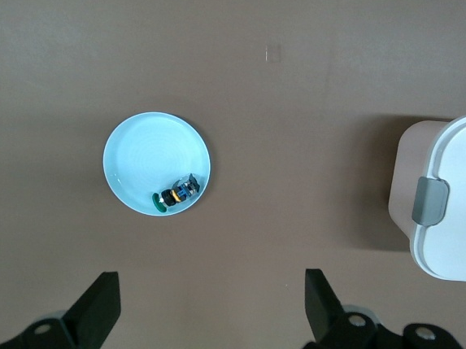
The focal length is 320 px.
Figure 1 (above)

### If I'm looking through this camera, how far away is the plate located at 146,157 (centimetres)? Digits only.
56.3

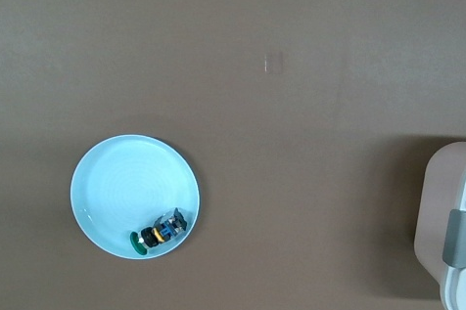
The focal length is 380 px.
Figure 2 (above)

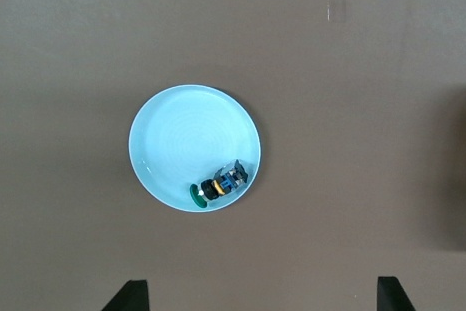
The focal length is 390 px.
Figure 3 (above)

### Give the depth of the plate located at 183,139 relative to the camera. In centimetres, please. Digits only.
56.3

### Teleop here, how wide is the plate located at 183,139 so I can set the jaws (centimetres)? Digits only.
18.7

